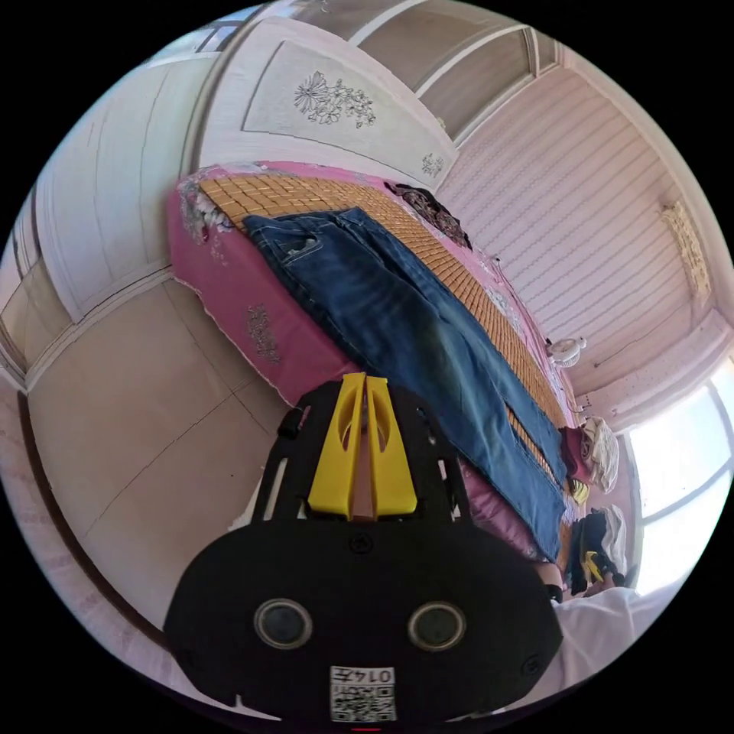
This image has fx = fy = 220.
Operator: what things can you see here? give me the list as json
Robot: ["jeans", "bed", "woven mat", "pink bed cover", "gripper", "qr code label", "tiled floor", "window", "striped wall", "clothes"]
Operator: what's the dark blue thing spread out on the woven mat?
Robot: it's a pair of denim jeans.
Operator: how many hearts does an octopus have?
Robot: an octopus has three hearts.
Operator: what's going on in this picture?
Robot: a black gripper with yellow fingers is held in front of a bed where a pair of jeans is laid out in a bright bedroom.
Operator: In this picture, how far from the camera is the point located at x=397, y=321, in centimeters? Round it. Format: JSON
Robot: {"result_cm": 38}
